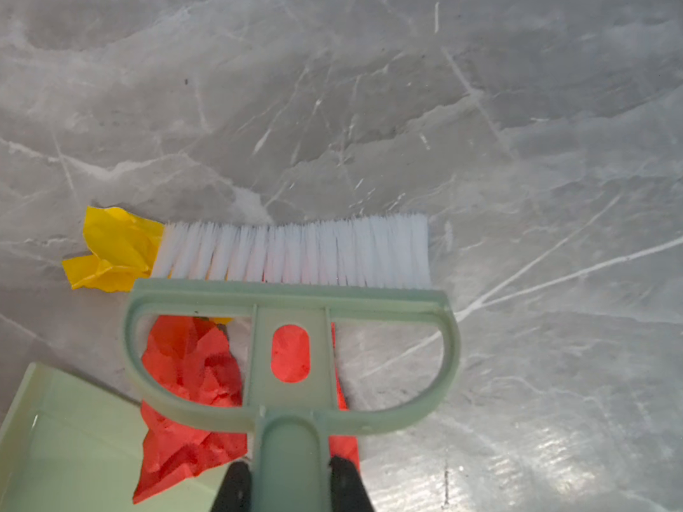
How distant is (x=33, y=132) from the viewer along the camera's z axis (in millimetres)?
181

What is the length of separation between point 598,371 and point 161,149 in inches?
7.73

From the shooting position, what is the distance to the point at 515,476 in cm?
18.1

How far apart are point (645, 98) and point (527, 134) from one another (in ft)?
0.146

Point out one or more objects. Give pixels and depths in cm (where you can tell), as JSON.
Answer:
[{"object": "green brush", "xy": [290, 299]}, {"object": "yellow scrap", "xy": [112, 256], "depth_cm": 17.6}]

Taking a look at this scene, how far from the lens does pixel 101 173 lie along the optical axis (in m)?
0.180

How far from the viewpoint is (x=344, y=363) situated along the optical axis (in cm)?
18.1

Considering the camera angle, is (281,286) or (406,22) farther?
(406,22)

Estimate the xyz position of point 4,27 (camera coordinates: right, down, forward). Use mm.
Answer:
(-159, -101, 180)

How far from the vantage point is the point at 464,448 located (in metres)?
0.181

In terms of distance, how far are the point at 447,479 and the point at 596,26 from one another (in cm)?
17.7

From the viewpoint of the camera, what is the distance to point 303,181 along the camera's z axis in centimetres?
17.9

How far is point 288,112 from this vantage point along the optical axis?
0.179 meters

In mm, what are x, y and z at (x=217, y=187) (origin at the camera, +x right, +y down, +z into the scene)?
(-54, -28, 180)

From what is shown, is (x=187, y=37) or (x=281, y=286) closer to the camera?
(x=281, y=286)

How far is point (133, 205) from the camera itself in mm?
180

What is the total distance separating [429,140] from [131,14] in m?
0.141
